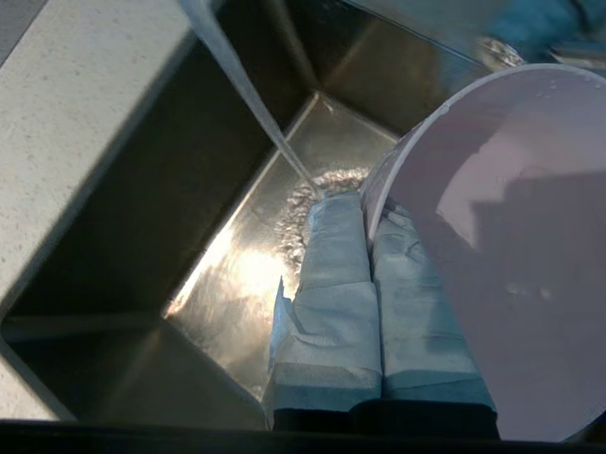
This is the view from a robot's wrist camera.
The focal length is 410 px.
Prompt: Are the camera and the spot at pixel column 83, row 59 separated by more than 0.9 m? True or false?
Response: False

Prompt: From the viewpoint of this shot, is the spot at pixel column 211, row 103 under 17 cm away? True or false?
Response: False

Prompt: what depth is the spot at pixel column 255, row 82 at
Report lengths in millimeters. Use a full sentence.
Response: From where the picture was taken, the spot at pixel column 255, row 82 is about 463 mm away.

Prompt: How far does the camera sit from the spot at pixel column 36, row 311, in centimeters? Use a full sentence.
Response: Measured from the camera, the spot at pixel column 36, row 311 is 39.5 cm away.

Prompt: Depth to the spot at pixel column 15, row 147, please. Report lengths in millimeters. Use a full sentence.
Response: In camera coordinates, the spot at pixel column 15, row 147 has a depth of 386 mm.

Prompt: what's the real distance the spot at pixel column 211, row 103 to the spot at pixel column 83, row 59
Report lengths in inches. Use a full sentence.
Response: As the crow flies, the spot at pixel column 211, row 103 to the spot at pixel column 83, row 59 is 4.6 in.

